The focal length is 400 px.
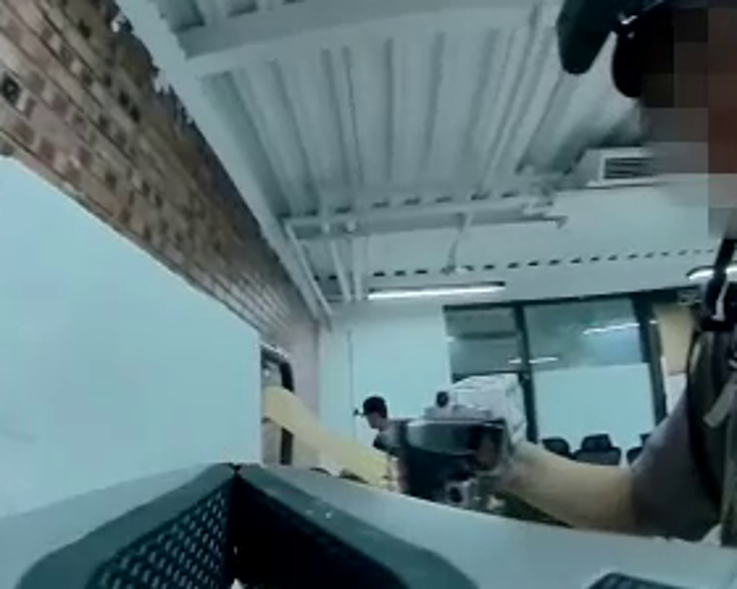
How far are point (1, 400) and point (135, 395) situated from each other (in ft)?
0.332

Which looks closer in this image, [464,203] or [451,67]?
[451,67]

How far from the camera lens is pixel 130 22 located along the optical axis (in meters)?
0.841

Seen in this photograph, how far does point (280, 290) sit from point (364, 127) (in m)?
1.190

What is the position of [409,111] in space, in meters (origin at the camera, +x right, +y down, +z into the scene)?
(0.260, -0.984, 2.128)

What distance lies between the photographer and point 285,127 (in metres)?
2.106

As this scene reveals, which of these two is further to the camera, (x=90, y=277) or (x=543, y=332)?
(x=543, y=332)

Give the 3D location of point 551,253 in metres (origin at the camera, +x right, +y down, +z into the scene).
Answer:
(2.083, -0.437, 4.642)

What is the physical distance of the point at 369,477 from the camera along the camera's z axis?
598mm

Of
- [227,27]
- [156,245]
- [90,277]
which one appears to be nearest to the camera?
[90,277]

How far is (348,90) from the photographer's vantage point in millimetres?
1898

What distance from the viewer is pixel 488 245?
422.4 cm

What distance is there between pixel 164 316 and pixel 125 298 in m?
0.050

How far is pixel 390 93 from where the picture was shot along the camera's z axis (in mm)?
1970

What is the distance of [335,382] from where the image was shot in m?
4.465

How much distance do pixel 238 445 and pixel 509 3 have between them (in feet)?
5.446

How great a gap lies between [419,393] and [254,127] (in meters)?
3.333

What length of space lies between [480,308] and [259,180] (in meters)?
3.315

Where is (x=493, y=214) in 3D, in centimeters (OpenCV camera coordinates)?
(91.7, -56.6, 297.4)

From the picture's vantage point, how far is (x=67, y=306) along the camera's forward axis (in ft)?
0.491

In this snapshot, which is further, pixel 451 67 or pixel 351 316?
pixel 351 316

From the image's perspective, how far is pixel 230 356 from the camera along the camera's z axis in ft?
1.266

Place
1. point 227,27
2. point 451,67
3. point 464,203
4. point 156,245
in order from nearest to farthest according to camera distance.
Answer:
point 156,245 < point 227,27 < point 451,67 < point 464,203
